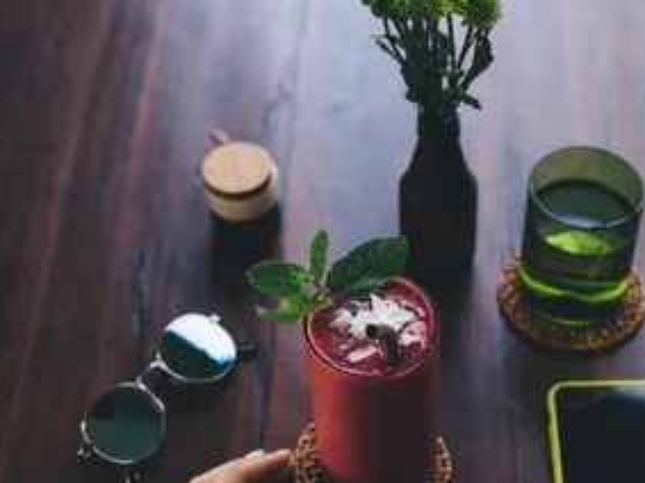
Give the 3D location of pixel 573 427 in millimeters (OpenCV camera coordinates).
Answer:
(236, 175, 1046)

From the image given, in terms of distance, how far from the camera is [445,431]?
41.7 inches

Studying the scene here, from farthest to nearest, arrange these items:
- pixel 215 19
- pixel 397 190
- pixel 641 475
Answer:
pixel 215 19 > pixel 397 190 > pixel 641 475

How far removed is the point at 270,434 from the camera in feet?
3.50

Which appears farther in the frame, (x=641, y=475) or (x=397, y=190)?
(x=397, y=190)

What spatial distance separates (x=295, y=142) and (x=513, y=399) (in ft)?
1.33

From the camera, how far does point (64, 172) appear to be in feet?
4.27

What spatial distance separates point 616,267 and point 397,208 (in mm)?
258

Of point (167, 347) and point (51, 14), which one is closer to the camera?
point (167, 347)

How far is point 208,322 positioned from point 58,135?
1.12 feet

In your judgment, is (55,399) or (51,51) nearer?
(55,399)

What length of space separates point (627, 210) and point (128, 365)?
512mm

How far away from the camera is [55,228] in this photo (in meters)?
1.25

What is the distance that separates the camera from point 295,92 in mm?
1349

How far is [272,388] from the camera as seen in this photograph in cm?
110

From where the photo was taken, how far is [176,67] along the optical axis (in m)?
1.39

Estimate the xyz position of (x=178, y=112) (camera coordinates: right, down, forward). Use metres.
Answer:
(-0.17, -0.15, 1.34)

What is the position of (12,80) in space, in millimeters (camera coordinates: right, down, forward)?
(-368, -191, 1398)

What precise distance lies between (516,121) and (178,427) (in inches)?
20.6

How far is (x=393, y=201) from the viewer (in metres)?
1.23

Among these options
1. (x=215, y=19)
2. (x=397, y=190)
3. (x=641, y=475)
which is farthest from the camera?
(x=215, y=19)

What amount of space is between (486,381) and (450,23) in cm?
36

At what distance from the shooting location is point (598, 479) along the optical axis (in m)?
1.01
